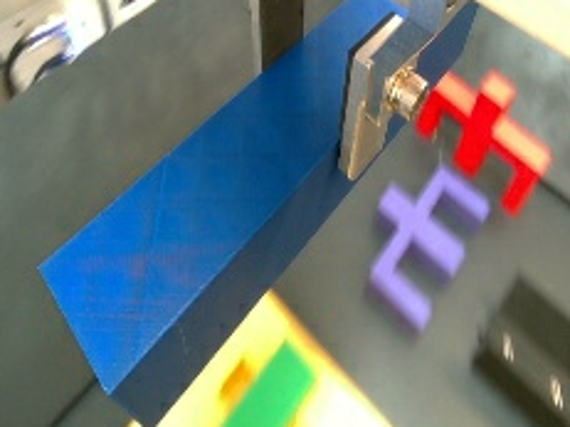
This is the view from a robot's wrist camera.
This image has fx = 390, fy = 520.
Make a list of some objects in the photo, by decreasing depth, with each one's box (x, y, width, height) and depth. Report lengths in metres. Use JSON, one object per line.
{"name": "red plastic part", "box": [417, 72, 133, 143], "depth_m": 0.462}
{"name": "purple plastic part", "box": [370, 165, 121, 168], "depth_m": 0.447}

